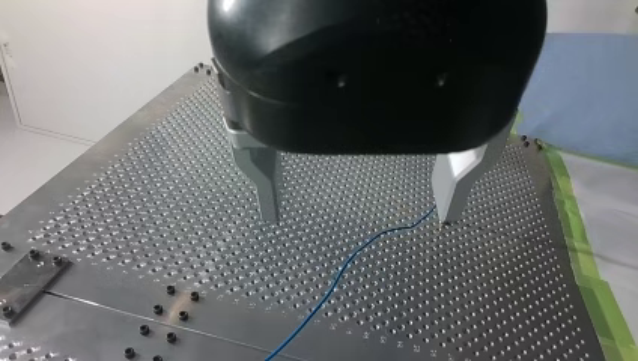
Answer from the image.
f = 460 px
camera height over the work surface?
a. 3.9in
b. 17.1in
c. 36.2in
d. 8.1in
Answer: b
